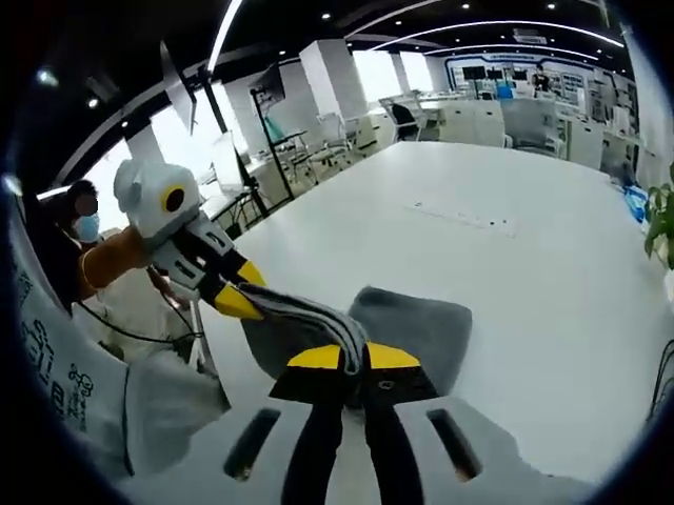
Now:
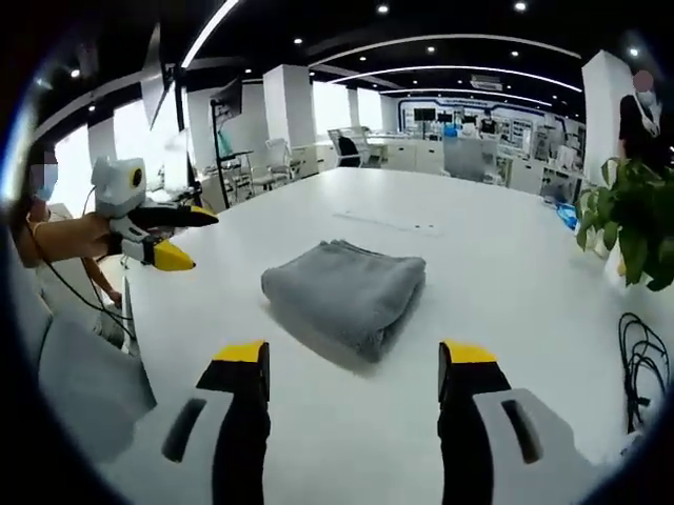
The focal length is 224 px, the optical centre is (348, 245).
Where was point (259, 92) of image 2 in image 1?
[299, 70]
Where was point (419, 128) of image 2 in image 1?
[471, 87]
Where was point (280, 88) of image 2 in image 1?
[320, 64]
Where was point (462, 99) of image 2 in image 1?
[509, 54]
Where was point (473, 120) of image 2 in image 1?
[524, 76]
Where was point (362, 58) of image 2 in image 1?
[398, 22]
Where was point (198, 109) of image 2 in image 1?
[240, 97]
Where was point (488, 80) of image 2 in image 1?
[530, 34]
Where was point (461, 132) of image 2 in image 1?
[516, 91]
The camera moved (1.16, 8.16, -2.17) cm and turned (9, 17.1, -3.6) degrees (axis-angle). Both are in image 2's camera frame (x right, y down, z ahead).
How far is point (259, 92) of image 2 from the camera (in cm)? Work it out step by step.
In image 1: (299, 70)
Lens distortion: too large to triangulate
Estimated depth ≈ 406.0 cm
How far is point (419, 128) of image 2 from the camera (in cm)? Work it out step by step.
In image 1: (471, 87)
Lens distortion: too large to triangulate
Estimated depth ≈ 527.3 cm
